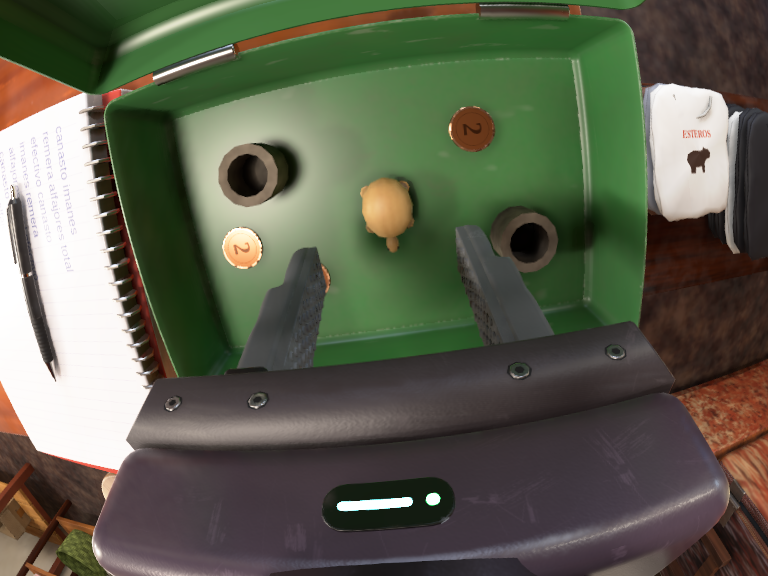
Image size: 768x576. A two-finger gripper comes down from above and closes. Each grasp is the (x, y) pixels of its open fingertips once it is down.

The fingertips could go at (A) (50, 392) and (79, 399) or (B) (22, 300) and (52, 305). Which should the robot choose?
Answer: B

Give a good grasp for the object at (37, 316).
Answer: [[15, 269], [41, 264]]

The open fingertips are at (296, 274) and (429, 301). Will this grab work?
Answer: No

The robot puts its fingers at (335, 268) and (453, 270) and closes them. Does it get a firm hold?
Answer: No

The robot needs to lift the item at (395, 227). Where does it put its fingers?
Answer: [[344, 218], [432, 208]]

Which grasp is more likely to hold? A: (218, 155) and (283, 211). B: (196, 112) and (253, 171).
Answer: A

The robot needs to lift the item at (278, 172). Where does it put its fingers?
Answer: [[246, 125], [269, 220]]

